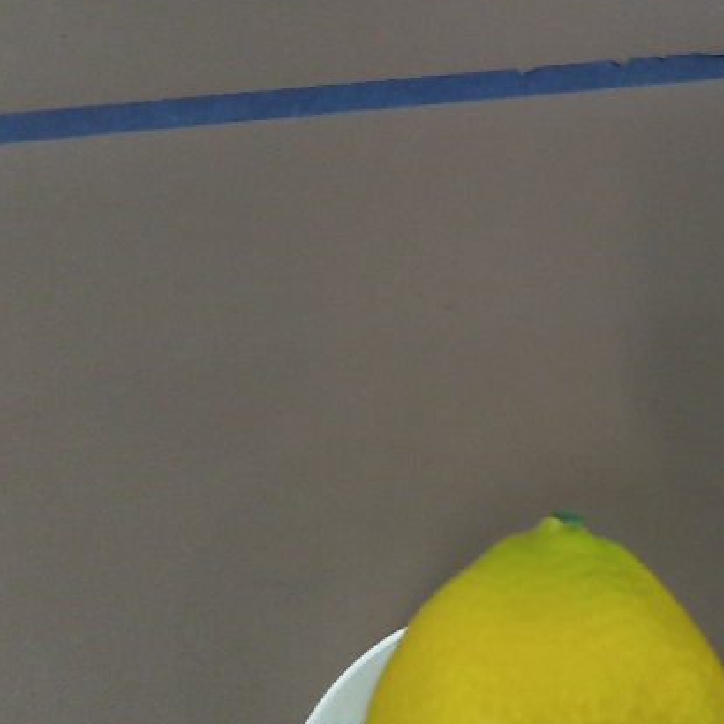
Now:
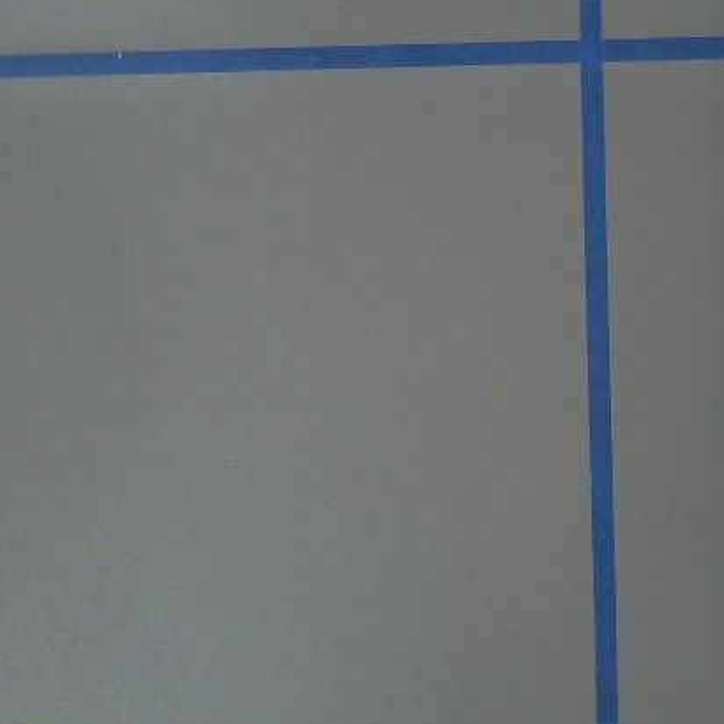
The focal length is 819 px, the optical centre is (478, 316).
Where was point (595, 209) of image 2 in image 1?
out of view
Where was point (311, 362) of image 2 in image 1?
out of view
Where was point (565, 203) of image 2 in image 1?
out of view
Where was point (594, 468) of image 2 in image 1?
out of view
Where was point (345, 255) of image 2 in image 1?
out of view
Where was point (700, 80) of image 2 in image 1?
out of view
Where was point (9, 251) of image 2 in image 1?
out of view
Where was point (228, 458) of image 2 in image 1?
out of view
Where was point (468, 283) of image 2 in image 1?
out of view
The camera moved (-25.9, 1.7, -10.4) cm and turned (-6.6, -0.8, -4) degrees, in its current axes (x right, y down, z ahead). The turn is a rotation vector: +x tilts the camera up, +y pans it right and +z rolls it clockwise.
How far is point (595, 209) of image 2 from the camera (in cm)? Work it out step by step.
Match in image 1: out of view, so can't triangulate
Depth ≈ 36.6 cm
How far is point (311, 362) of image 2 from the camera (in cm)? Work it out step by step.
Match in image 1: out of view, so can't triangulate
Depth ≈ 36.6 cm
